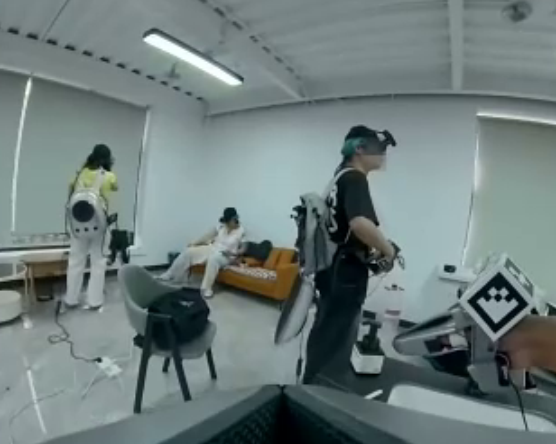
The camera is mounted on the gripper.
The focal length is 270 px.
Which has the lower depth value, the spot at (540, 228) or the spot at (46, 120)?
The spot at (540, 228), by the look of it.

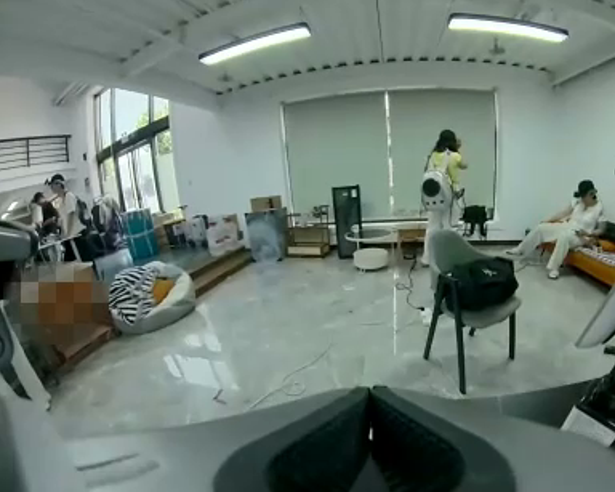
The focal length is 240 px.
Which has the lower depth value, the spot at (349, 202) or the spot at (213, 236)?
The spot at (349, 202), by the look of it.

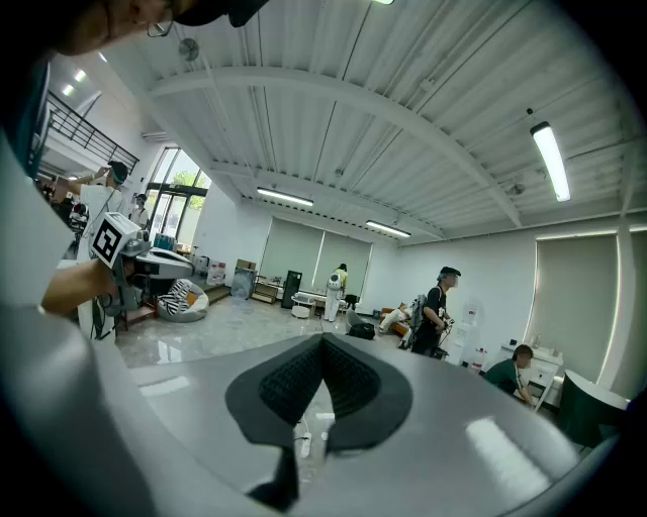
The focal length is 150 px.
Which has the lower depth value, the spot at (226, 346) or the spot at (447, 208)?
The spot at (226, 346), by the look of it.

